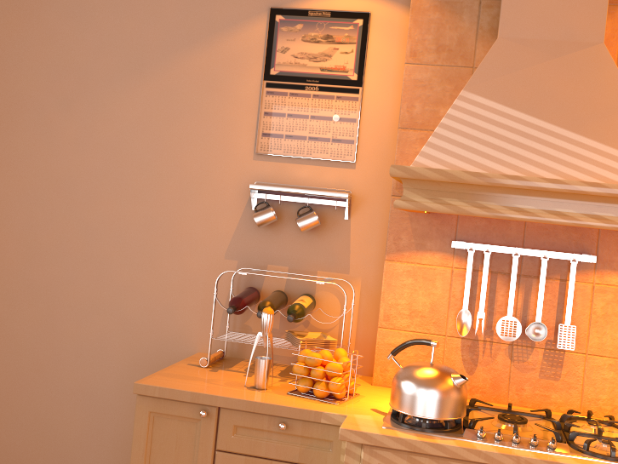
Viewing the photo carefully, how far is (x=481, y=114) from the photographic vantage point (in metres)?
2.38

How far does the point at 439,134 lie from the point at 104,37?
1646 millimetres

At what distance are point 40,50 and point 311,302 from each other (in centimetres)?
163

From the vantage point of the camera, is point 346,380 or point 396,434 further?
point 346,380

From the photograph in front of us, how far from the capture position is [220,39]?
3134mm

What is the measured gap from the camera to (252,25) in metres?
3.10

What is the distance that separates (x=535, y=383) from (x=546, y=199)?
827mm

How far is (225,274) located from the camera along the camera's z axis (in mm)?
3136

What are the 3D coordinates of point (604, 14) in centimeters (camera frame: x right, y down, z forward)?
(97, -71, 244)

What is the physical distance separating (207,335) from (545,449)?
4.83 feet

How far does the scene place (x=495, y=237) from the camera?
109 inches

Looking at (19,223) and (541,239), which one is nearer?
(541,239)

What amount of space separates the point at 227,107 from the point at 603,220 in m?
1.60

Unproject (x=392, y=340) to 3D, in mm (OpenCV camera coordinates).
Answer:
(316, 410, 2844)

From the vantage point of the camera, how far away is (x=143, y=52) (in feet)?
10.5

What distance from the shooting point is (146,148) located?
3205mm

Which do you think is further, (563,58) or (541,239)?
(541,239)

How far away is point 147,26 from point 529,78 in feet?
5.40

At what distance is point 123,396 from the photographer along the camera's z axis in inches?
127

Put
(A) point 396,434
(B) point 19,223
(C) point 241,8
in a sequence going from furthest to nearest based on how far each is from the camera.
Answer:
(B) point 19,223, (C) point 241,8, (A) point 396,434

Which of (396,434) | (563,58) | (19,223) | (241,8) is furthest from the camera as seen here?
(19,223)

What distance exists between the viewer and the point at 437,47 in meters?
2.80

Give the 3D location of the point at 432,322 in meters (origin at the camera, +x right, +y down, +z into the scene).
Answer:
(0.46, 0.34, 2.81)
